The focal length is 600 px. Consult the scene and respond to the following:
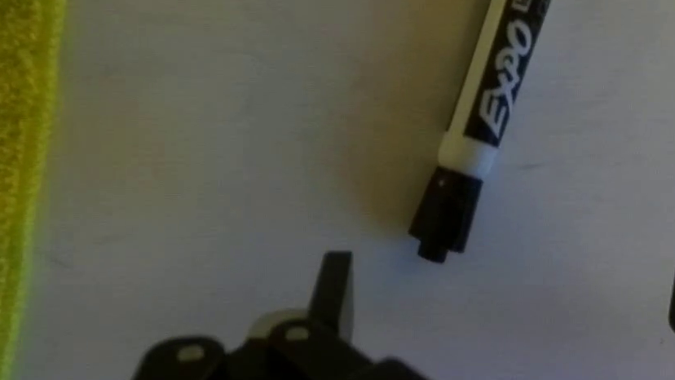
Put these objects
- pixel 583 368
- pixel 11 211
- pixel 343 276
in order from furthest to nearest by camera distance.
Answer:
pixel 583 368
pixel 11 211
pixel 343 276

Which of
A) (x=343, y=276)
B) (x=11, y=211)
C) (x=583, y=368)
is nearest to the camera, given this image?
(x=343, y=276)

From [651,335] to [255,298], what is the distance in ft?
0.457

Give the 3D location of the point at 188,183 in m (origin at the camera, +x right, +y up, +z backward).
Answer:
(-0.044, 0.002, -0.184)

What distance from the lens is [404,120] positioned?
0.611ft

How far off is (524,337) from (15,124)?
0.555 feet

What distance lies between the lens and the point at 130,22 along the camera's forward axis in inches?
6.94

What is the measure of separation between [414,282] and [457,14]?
8.6 centimetres

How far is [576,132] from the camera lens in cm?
19.1

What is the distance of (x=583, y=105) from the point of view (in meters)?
0.190

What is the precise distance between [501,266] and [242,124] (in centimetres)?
9.5

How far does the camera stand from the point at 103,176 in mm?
182

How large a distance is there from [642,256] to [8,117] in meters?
0.202

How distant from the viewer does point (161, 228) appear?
0.186 m

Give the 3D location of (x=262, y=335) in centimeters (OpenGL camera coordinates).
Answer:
(-1.4, -2.8, -11.7)

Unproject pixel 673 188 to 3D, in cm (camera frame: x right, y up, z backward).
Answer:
(11.6, 0.0, -19.6)

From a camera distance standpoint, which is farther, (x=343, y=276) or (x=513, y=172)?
(x=513, y=172)

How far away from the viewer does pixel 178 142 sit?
0.598 feet

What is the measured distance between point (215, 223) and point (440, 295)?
75 mm

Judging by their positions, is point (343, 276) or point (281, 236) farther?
point (281, 236)

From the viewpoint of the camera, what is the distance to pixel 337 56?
182 millimetres

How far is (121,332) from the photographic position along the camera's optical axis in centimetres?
19.0

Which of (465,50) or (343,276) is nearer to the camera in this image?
(343,276)
